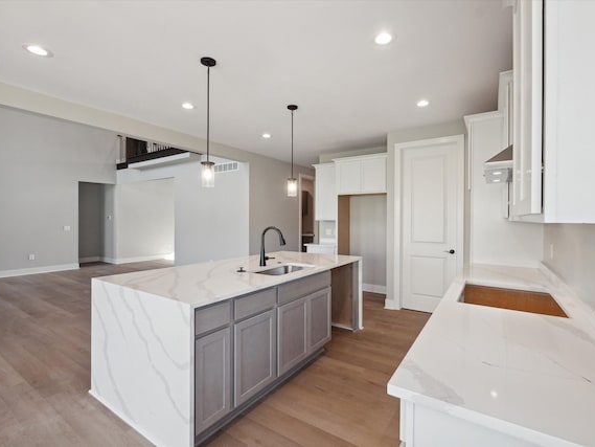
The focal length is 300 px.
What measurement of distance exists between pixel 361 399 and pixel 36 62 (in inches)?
150

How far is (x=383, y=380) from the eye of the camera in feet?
8.12

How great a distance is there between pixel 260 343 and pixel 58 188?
820 centimetres

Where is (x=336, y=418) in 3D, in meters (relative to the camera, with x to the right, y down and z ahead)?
(0.26, 1.32, 2.01)

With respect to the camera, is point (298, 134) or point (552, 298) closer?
point (552, 298)

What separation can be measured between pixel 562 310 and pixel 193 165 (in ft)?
23.5

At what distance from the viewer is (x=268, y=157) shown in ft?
20.7

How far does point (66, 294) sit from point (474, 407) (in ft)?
21.1

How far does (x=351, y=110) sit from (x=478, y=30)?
5.45ft

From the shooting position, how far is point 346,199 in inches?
216

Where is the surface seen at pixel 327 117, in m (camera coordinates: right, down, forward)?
(0.40, -1.37, 3.85)

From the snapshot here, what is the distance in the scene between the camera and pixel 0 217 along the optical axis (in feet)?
22.3

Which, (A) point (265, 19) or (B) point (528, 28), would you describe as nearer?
(B) point (528, 28)

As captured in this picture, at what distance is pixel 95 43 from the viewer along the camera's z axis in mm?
2296

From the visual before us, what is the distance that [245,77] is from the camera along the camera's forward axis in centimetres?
281

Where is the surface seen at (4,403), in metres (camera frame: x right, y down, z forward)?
(-2.13, 1.31, 2.24)

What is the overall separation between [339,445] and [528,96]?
1.97 meters

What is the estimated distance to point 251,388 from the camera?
80.6 inches

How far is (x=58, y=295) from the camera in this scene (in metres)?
5.23

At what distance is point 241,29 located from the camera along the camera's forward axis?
2.10 m

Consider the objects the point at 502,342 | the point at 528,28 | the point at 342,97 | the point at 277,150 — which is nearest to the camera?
the point at 528,28

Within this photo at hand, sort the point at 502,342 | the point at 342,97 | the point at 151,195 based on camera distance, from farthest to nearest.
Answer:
the point at 151,195 → the point at 342,97 → the point at 502,342
